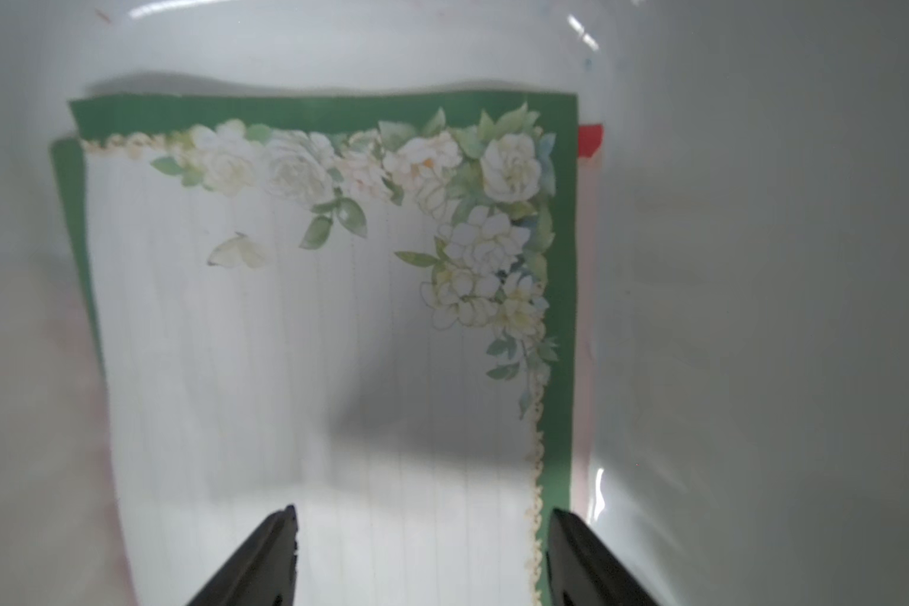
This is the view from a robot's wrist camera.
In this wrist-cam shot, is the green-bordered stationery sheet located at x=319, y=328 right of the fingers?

nope

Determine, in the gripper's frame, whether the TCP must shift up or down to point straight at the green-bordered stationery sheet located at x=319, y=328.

Shift up.

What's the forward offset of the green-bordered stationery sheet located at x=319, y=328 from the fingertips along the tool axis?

Looks like 1.1 inches.

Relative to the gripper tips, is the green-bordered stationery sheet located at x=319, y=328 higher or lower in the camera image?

The green-bordered stationery sheet located at x=319, y=328 is higher in the camera image.

